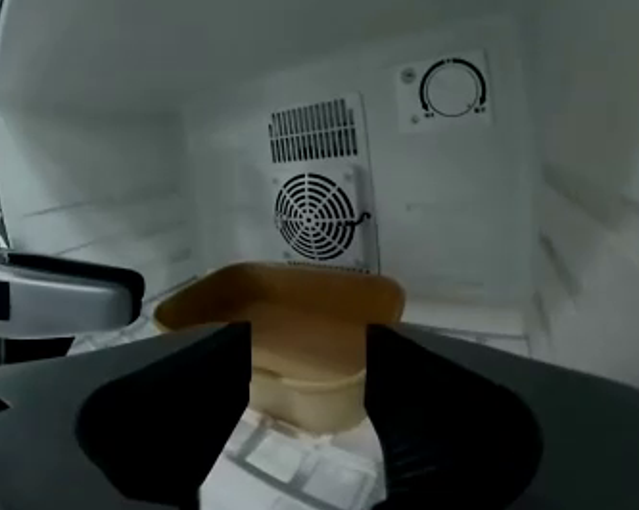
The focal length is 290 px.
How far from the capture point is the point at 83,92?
0.18 meters

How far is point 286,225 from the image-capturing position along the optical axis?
26.8 cm

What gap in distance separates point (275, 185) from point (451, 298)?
0.18m

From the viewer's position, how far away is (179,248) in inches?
13.00

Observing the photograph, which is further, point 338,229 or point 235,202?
point 235,202

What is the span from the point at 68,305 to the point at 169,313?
6.0 cm

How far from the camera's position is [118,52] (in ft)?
0.43

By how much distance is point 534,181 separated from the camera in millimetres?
161

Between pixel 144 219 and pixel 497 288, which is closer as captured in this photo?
pixel 497 288

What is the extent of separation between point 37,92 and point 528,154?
368 mm

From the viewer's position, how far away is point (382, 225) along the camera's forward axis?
9.27 inches

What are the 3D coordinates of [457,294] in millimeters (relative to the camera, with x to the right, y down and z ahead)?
(109, 34, 225)

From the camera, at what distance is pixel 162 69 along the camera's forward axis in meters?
0.18

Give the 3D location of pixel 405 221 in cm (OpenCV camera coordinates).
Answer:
(6.8, -2.5, 22.4)

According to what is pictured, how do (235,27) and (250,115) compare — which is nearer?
(235,27)

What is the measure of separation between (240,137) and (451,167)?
202 millimetres

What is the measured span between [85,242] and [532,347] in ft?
1.23

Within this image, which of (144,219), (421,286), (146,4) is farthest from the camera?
(144,219)

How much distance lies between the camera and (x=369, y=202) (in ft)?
0.76

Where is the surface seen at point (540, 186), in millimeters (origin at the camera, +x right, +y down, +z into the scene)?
(137, -36, 154)

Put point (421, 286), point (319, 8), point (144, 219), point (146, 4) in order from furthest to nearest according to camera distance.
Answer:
point (144, 219) > point (421, 286) > point (319, 8) > point (146, 4)

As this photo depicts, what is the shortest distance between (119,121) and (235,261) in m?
0.20

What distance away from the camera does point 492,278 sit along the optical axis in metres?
0.21
